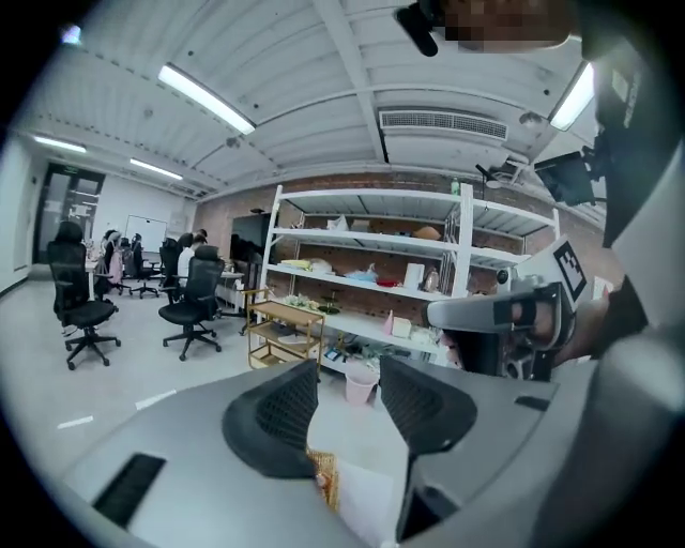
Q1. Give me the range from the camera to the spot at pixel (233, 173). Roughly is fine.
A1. 277 cm

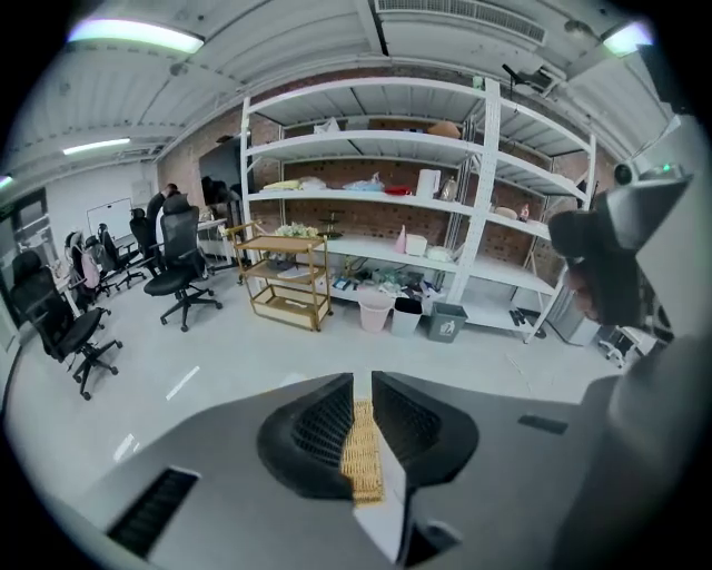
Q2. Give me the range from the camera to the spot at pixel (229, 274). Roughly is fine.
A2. 206 cm

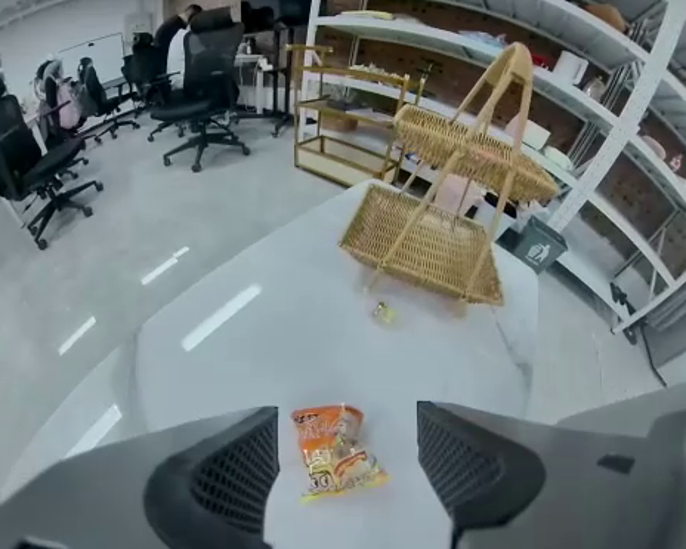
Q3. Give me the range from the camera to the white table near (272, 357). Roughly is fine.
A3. 25 cm

